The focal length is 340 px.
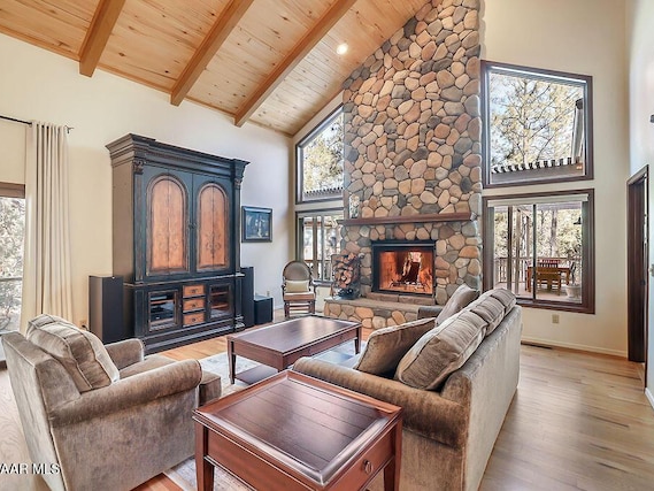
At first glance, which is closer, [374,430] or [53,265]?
[374,430]

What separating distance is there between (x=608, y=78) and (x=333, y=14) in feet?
11.3

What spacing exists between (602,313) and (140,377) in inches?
198

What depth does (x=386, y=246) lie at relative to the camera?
559cm

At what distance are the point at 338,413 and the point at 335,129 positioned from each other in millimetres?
6074

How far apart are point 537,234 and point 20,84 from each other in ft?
21.8

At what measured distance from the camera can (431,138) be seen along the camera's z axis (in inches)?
204

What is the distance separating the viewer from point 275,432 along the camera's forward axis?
1360mm

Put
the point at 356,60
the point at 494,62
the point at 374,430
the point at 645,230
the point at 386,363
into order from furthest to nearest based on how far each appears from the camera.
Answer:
the point at 356,60 > the point at 494,62 > the point at 645,230 > the point at 386,363 > the point at 374,430

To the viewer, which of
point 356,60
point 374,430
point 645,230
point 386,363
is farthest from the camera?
point 356,60

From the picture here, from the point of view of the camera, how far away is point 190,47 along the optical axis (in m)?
4.46

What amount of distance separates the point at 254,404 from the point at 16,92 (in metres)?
4.46

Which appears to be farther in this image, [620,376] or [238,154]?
[238,154]

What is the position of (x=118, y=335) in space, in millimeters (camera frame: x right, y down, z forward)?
(-2546, 1095, 4015)

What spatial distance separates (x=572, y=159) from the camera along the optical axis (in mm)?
4496

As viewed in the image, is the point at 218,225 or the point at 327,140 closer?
the point at 218,225

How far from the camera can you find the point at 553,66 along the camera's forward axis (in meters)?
4.49

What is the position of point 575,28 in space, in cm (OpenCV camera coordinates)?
(306, -269, 435)

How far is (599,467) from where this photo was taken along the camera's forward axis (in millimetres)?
2164

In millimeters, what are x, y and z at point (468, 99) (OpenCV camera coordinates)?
(1978, -2054, 4866)

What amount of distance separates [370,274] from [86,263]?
13.4 feet

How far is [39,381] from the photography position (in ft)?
4.89

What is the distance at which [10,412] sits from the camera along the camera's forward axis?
2635 mm
